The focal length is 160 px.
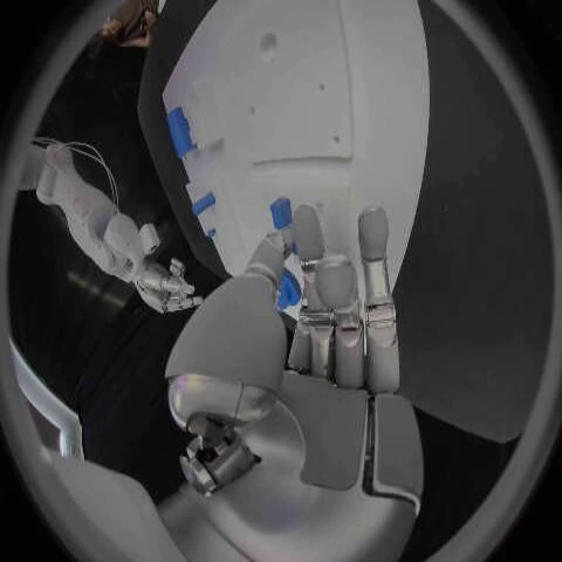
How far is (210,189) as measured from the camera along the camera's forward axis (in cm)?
22.0

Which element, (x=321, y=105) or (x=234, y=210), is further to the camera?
(x=234, y=210)

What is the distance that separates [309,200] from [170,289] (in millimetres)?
308

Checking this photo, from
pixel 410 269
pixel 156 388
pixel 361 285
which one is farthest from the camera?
pixel 156 388

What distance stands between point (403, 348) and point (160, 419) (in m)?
1.01

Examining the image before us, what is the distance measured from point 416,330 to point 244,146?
0.831 feet

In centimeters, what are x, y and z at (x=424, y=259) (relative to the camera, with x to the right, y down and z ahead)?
(11.6, -1.5, 10.2)

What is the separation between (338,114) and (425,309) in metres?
0.16

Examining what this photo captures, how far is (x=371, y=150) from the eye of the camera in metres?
0.09

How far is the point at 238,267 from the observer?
0.35 meters

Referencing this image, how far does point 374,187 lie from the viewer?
100mm

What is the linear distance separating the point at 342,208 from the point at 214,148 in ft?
0.60

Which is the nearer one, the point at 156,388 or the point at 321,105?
the point at 321,105

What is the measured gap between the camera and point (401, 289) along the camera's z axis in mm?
132

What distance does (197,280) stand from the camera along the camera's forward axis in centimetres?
118.3

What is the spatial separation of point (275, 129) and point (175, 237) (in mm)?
1223

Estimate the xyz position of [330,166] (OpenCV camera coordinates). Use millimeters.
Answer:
(37, -73, 112)

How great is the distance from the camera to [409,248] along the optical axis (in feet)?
0.35

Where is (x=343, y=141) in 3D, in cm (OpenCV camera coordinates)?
(4.1, -7.7, 8.9)

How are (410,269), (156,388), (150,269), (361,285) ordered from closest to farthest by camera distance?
(410,269)
(361,285)
(150,269)
(156,388)

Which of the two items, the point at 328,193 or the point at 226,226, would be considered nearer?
the point at 328,193

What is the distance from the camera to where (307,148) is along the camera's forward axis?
0.353 ft

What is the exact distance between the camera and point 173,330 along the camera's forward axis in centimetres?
92.3
